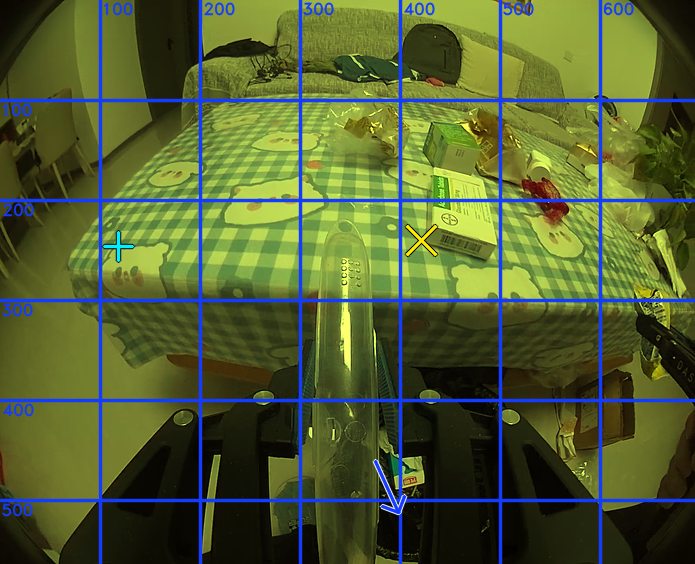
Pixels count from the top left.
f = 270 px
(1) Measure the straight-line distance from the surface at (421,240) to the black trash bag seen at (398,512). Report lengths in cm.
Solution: About 40.5 cm.
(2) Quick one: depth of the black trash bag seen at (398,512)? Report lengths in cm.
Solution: About 30.1 cm.
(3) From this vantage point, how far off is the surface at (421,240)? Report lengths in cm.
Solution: About 22.7 cm.
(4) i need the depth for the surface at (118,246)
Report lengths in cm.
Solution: About 21.3 cm.
